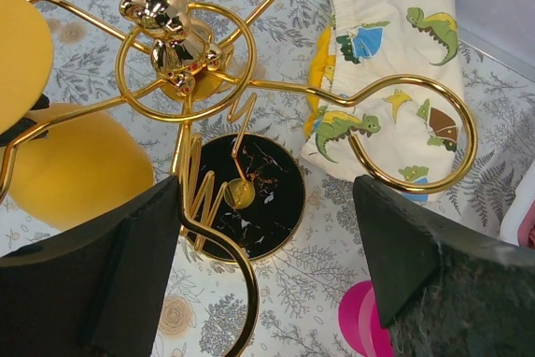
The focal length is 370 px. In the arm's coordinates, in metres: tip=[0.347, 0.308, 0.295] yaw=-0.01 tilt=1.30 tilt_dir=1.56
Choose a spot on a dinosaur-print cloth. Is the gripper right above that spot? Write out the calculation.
Dinosaur-print cloth: pixel (394, 25)
Where the gripper would land: (277, 260)
Offset right in the picture: about 0.150 m
Offset up in the picture: about 0.275 m
Picture right, in the arm's axes = (cos(yaw), sin(yaw)) = (cos(-0.01), sin(-0.01)) = (1.000, -0.010)
Picture up, in the arm's axes = (-sin(yaw), cos(yaw)) = (0.010, 1.000)
Move = offset right * picture right + offset up * picture up = 0.150 * (1.000, -0.010) + 0.275 * (0.010, 1.000) = (0.153, 0.274) m
Goal = tip + move = (0.347, 0.308) + (0.153, 0.274) = (0.500, 0.582) m
Distance to move = sqrt(0.153^2 + 0.274^2) = 0.314 m
Lined up (within 0.02 m)? 0.314 >= 0.02, so no
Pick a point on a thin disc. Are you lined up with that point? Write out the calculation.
Thin disc: pixel (10, 34)
Where the gripper would land: (277, 260)
Offset right in the picture: about -0.100 m
Offset up in the picture: about 0.049 m
Picture right, in the arm's axes = (cos(yaw), sin(yaw)) = (cos(-0.01), sin(-0.01)) = (1.000, -0.010)
Picture up, in the arm's axes = (-sin(yaw), cos(yaw)) = (0.010, 1.000)
Move = offset right * picture right + offset up * picture up = -0.100 * (1.000, -0.010) + 0.049 * (0.010, 1.000) = (-0.100, 0.050) m
Goal = tip + move = (0.347, 0.308) + (-0.100, 0.050) = (0.247, 0.358) m
Distance to move = sqrt((-0.100)^2 + 0.050^2) = 0.112 m
Lined up (within 0.02 m)? 0.112 >= 0.02, so no
